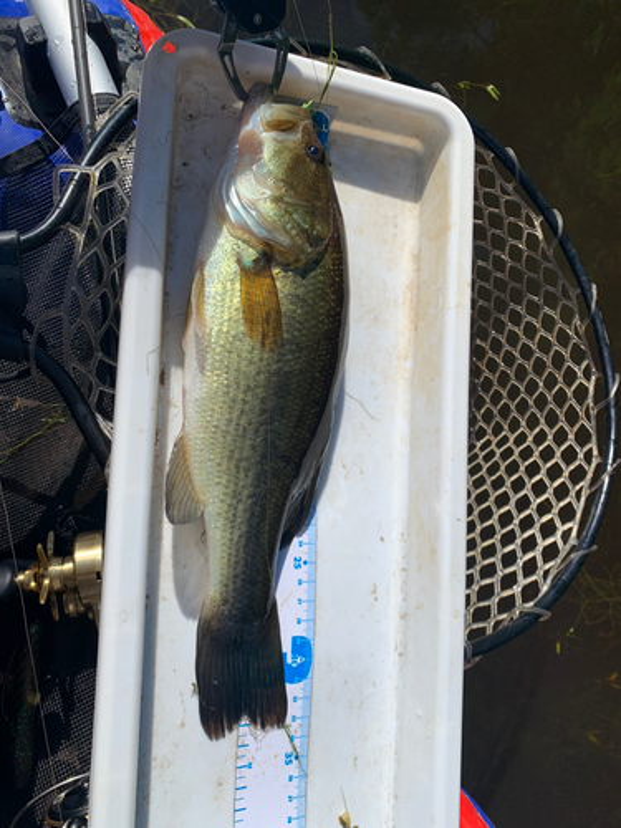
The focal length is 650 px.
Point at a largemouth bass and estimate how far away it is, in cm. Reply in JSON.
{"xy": [255, 393], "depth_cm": 33.3}
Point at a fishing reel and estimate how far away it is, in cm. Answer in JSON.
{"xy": [68, 577], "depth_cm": 37.2}
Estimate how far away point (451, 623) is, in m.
0.374
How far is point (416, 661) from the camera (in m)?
0.390
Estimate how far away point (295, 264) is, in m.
0.334
